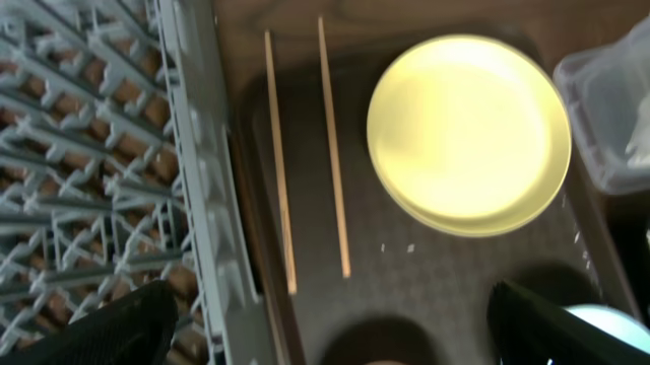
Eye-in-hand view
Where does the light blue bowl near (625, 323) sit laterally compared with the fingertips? That's 226 millimetres to the right.
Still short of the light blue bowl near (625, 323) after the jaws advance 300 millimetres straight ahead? No.
